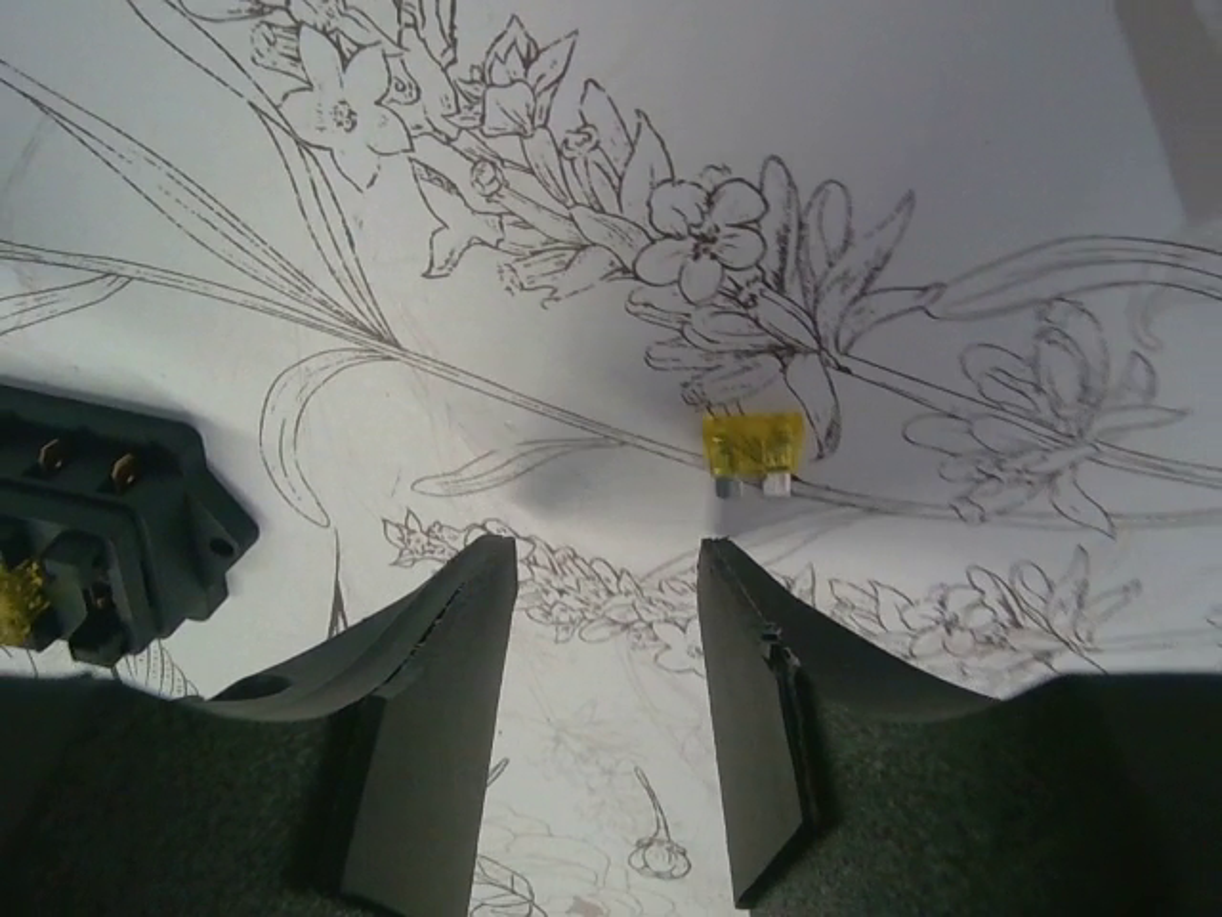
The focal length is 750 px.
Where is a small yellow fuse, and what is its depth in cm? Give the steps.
Position in the image: (749, 447)
Edges: (707, 454), (800, 454)
Size in the image = 800 - 707 = 93 px
True size ≈ 1.8 cm
Distance from the camera = focal length * true size / size in the image = 750 * 1.8 / 93 = 14.5 cm
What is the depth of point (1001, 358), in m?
0.13
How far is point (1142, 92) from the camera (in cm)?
10.7
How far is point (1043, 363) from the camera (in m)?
0.13
